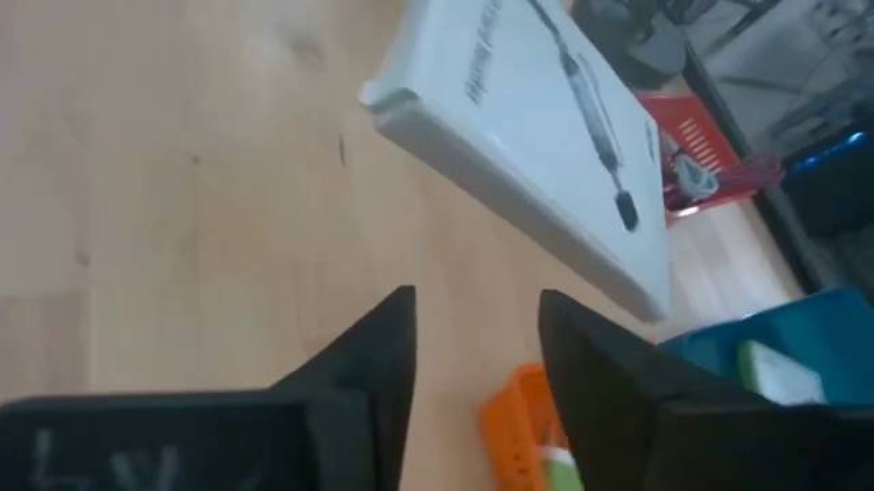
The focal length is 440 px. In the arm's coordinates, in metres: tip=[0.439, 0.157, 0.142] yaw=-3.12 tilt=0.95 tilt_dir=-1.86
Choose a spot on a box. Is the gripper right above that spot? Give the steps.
Box: pixel (496, 96)
Spot straight below the gripper: (343, 413)
Error right in the image: about -0.009 m (as if seen from straight overhead; perspective puts the point's pixel right of the landing spot)
Error up in the image: about 0.042 m
Image right, in the arm's axes = (cos(yaw), sin(yaw)) = (cos(-3.12), sin(-3.12)) = (-1.000, -0.022)
Image up, in the arm's axes = (-sin(yaw), cos(yaw)) = (0.022, -1.000)
Move = error right * image right + error up * image up = -0.009 * (-1.000, -0.022) + 0.042 * (0.022, -1.000) = (0.010, -0.042) m
Goal = tip + move = (0.439, 0.157) + (0.010, -0.042) = (0.449, 0.115) m
Length of the move = sqrt(0.010^2 + (-0.042)^2) = 0.043 m
Lined up (within 0.02 m)? 0.043 >= 0.02, so no
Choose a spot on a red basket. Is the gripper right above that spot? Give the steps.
Red basket: pixel (678, 111)
Spot straight below the gripper: (343, 413)
Error right in the image: about 0.286 m
Error up in the image: about 0.288 m
Image right, in the arm's axes = (cos(yaw), sin(yaw)) = (cos(-3.12), sin(-3.12)) = (-1.000, -0.022)
Image up, in the arm's axes = (-sin(yaw), cos(yaw)) = (0.022, -1.000)
Move = error right * image right + error up * image up = 0.286 * (-1.000, -0.022) + 0.288 * (0.022, -1.000) = (-0.280, -0.294) m
Goal = tip + move = (0.439, 0.157) + (-0.280, -0.294) = (0.159, -0.137) m
Length of the move = sqrt((-0.280)^2 + (-0.294)^2) = 0.406 m
Lined up (within 0.02 m)? 0.406 >= 0.02, so no
